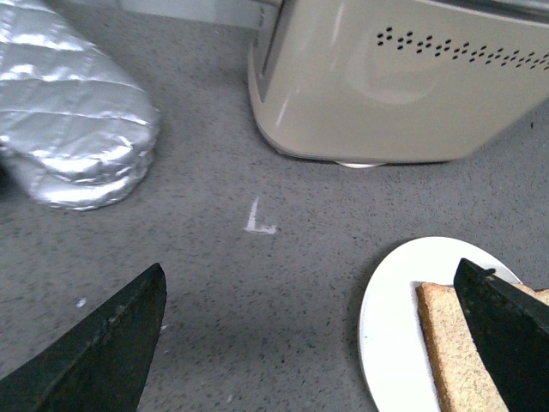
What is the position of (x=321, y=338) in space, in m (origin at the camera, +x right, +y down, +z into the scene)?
(0.036, 0.098, 0.261)

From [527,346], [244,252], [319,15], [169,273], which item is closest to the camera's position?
[527,346]

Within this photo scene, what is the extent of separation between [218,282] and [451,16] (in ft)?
0.757

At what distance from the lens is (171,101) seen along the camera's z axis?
335mm

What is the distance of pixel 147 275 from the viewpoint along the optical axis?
0.300ft

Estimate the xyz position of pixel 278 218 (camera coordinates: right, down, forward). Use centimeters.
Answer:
(0.4, 0.7, 30.4)

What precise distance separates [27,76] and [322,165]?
261 mm

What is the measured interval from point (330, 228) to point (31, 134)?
243 mm

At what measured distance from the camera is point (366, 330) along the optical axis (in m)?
0.266

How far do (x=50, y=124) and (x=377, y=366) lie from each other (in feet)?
0.964

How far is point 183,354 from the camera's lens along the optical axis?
0.761 feet

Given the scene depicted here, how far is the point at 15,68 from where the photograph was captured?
26.5 cm

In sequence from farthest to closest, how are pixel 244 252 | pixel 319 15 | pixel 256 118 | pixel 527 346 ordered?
pixel 256 118 → pixel 244 252 → pixel 319 15 → pixel 527 346

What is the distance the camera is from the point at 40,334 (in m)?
0.216

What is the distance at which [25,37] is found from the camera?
0.276 metres

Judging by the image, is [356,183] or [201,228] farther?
[356,183]

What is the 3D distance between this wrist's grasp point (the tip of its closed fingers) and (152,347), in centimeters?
4.8

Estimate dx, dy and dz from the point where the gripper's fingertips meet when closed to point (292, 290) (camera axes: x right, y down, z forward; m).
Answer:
(0.005, 0.045, 0.172)

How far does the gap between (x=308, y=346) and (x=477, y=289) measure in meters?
0.187

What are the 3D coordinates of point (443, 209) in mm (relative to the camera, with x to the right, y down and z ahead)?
(181, -2, 363)

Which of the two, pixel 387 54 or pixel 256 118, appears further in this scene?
pixel 256 118

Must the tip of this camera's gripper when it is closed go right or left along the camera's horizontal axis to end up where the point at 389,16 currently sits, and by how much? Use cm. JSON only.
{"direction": "right", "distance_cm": 5.5}

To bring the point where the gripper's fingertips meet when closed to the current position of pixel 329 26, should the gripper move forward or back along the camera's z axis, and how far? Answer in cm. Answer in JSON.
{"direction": "forward", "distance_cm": 10.1}

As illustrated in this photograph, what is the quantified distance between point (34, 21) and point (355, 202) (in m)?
0.320

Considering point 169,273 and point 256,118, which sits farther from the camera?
point 256,118

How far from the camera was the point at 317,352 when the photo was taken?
256 mm

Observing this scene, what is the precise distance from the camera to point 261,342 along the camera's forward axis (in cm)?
24.9
